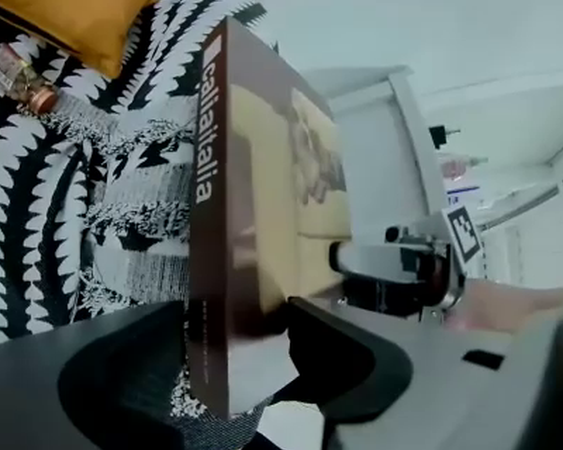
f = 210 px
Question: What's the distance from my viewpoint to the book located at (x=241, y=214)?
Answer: 10.2 centimeters

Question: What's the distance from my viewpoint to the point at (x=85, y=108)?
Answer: 14.3 centimeters

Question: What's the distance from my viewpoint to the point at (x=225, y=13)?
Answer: 17.2 centimeters

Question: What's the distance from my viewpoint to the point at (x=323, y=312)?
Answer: 7.9 centimeters

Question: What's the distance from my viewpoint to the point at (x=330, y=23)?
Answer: 36.0 centimeters

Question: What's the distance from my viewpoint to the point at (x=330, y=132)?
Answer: 20.0 centimeters

